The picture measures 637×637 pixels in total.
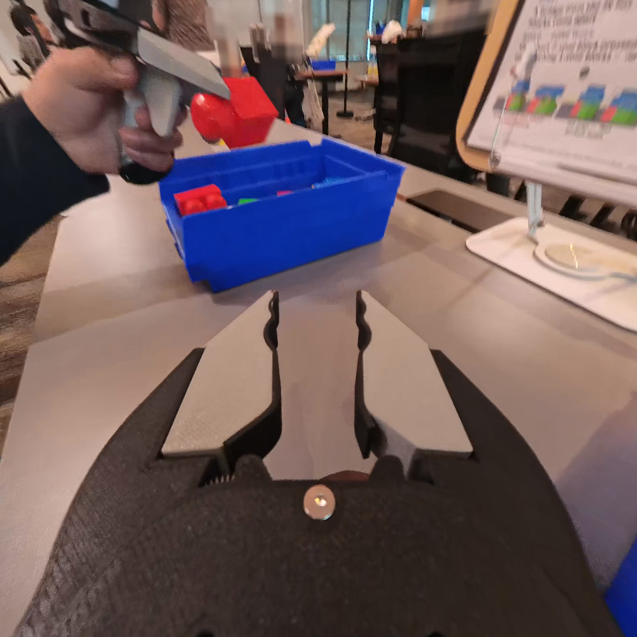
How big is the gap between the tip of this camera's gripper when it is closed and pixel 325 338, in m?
0.129

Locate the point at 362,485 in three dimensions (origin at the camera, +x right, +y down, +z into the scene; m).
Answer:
(0.009, 0.033, 0.052)

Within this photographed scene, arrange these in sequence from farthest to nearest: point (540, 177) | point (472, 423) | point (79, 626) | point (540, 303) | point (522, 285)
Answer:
point (522, 285) > point (540, 303) > point (540, 177) > point (472, 423) > point (79, 626)

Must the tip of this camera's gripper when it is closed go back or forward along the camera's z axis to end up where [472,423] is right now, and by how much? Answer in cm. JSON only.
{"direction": "back", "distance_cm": 8.4}

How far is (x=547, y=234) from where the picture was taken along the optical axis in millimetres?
408

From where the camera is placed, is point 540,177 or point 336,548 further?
point 540,177

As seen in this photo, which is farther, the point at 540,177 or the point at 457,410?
the point at 540,177

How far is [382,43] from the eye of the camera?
2.242m

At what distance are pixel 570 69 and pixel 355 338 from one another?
310 mm

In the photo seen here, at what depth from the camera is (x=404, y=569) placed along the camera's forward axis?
0.042 meters

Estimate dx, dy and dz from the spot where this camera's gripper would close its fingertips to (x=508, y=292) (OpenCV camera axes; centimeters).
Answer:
(22.9, -1.6, 16.9)

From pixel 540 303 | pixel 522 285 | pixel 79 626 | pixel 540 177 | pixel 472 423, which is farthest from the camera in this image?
pixel 522 285

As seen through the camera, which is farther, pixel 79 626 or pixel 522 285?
pixel 522 285

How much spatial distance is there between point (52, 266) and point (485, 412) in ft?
1.750

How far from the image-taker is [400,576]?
1.62 inches

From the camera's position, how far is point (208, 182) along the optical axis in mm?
418

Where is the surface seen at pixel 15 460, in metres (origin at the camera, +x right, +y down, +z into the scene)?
(-0.222, 0.104, 0.196)

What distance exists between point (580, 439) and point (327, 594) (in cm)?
25.7

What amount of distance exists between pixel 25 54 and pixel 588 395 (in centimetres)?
494.6

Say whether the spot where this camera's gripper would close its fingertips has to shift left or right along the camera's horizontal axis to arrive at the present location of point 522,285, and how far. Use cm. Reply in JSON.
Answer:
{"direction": "right", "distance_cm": 25.2}

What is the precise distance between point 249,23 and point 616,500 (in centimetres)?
657.6

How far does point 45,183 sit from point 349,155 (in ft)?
1.232

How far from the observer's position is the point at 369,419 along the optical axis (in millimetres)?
70

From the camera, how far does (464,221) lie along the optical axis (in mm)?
457

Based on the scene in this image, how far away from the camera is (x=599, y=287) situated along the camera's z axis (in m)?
0.318

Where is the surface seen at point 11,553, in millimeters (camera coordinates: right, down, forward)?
(-183, 140, 159)

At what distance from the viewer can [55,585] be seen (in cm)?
4.3
